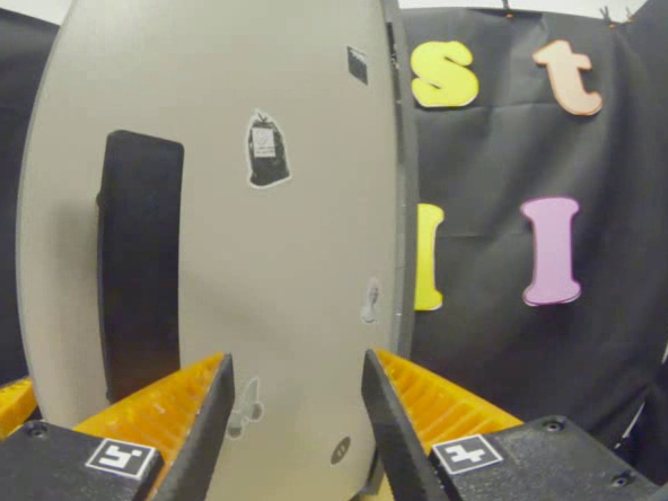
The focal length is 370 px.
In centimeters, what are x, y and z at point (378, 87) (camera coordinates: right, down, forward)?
(5.4, -20.0, 35.8)

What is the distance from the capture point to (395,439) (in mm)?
101

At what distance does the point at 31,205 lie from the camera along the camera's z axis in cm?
9.9

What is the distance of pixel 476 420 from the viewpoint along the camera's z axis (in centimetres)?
9.6

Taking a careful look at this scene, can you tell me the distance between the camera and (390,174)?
37.3cm

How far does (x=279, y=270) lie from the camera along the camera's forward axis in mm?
229

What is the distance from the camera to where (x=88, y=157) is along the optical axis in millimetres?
119

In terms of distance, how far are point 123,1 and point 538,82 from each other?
1022 mm

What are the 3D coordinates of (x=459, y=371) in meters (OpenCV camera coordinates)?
(0.323, 0.351, 0.833)

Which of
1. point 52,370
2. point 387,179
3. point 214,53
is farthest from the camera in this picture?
point 387,179

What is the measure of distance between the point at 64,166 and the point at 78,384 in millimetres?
104

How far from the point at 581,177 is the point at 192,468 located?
37.83 inches

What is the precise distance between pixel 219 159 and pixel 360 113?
0.610 ft

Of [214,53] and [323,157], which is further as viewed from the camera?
[323,157]

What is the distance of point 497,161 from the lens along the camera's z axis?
836mm

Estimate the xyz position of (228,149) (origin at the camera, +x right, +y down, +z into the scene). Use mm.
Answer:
(-58, -64, 188)

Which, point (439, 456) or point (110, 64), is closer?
point (439, 456)

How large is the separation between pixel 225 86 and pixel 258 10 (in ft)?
0.29

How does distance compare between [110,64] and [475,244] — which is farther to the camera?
[475,244]

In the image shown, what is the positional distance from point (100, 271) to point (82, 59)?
10.8 centimetres

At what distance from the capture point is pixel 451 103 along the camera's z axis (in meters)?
0.88

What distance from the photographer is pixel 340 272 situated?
29.1cm

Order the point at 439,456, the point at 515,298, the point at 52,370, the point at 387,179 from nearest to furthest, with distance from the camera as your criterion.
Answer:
the point at 439,456 < the point at 52,370 < the point at 387,179 < the point at 515,298
